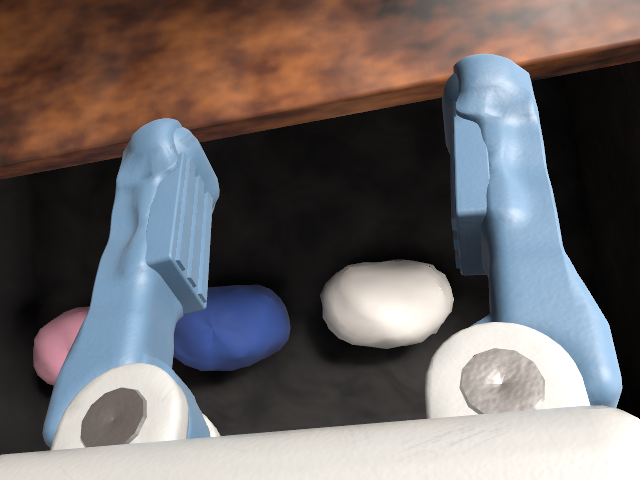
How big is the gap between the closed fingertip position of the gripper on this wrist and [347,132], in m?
0.332

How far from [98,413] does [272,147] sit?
396mm

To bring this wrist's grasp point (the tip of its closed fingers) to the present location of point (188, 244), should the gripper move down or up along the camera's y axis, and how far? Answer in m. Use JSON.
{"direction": "down", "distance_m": 0.024}

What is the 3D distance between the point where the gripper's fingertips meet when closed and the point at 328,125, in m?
0.337

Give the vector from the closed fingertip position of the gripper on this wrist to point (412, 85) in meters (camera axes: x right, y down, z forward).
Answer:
(0.035, -0.037, 0.093)

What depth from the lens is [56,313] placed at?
0.484m

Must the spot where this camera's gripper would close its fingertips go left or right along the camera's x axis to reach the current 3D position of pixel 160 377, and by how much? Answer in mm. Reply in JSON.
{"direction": "left", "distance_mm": 23}

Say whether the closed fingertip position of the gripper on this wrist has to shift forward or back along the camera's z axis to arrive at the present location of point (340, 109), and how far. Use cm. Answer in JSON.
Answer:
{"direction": "forward", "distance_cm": 10.8}

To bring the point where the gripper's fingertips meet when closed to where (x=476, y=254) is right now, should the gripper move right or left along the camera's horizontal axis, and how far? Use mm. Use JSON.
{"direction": "right", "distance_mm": 25}

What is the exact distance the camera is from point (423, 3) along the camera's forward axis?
0.215 metres

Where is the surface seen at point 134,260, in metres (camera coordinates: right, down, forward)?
(-0.032, 0.004, 0.095)

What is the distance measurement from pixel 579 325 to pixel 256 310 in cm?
34.0

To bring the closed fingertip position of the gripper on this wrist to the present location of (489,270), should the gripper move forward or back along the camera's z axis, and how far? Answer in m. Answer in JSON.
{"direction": "back", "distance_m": 0.040}

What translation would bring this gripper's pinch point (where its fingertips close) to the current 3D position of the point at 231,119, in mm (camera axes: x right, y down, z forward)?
(-37, -26, 107)

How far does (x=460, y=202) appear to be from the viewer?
86 millimetres

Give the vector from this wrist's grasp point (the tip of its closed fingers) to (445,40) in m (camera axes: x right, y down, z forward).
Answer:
(0.048, -0.053, 0.091)

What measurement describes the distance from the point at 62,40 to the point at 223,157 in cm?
22.2

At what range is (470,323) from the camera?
1.355ft

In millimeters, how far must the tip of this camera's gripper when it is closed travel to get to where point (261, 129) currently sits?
126

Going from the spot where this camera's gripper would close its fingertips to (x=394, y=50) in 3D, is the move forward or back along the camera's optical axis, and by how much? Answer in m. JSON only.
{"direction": "forward", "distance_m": 0.095}
